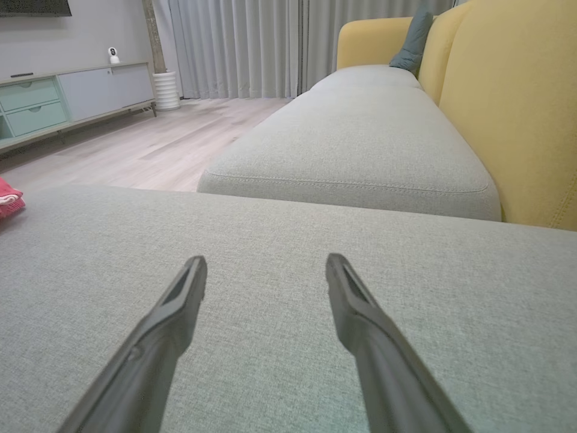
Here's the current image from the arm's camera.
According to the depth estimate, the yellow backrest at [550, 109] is forty-four centimetres from the camera.
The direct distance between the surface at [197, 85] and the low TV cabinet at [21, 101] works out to two hundred thirty-two centimetres.
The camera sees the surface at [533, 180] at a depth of forty-six centimetres.
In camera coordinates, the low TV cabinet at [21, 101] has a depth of one hundred seventy-two centimetres.
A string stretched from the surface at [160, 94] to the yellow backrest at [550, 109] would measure three hundred thirty-four centimetres.
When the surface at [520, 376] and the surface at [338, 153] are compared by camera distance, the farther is the surface at [338, 153].
